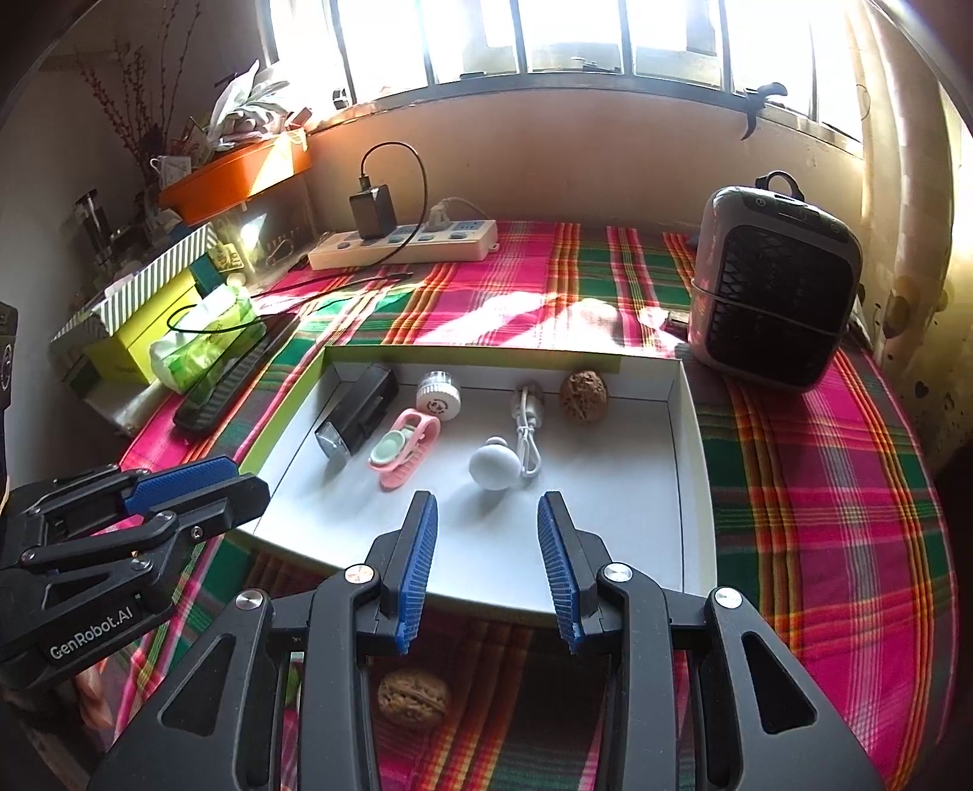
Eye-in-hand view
### What's the minimum gripper opening that fits around the white cap at [437, 397]? Reply in plain English.
I'd say 2.5cm.

### How much is the distance from the pink clip at [393, 473] to the power strip at [467, 240]? Reply in plain English.
About 28.4cm.

### distance the box at [630, 476] and the white cap at [437, 397]
Reply in plain English.
Around 11.7cm, point to point.

### Between the power strip and the white cap at [437, 397], which is nearer the lens? Reply in plain English.
Going with the white cap.

